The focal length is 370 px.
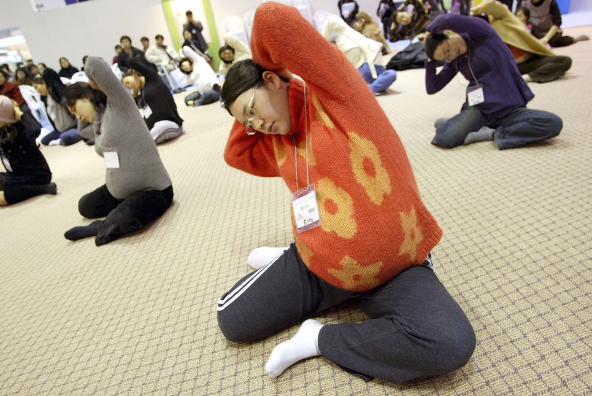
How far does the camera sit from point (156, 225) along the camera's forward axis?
6.19ft

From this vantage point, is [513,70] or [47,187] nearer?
[513,70]

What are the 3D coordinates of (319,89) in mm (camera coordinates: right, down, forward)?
(49, -224, 756)

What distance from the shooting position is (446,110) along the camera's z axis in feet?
8.76

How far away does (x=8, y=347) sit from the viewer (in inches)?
49.4

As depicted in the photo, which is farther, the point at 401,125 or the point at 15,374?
the point at 401,125

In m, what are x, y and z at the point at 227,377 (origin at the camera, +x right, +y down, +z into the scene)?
(-0.18, 0.47, 0.96)

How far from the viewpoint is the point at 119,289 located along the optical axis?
4.69ft

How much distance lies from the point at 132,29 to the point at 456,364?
9.36 metres

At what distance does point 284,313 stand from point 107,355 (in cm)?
59

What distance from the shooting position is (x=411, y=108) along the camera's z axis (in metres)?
2.87

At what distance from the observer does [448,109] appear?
2.68m

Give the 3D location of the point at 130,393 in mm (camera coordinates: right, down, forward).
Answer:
(-445, 524, 979)

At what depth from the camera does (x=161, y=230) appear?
1.82 meters

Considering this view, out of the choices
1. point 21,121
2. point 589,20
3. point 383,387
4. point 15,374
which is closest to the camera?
point 383,387

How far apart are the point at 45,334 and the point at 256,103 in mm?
1148

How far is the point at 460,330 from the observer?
77cm

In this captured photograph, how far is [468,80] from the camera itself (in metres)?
2.00

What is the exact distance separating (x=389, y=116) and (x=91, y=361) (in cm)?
240

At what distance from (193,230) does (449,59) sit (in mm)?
1588

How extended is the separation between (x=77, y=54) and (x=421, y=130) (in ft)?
28.4

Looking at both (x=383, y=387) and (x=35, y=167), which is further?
(x=35, y=167)

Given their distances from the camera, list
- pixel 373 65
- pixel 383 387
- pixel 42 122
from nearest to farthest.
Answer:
1. pixel 383 387
2. pixel 373 65
3. pixel 42 122
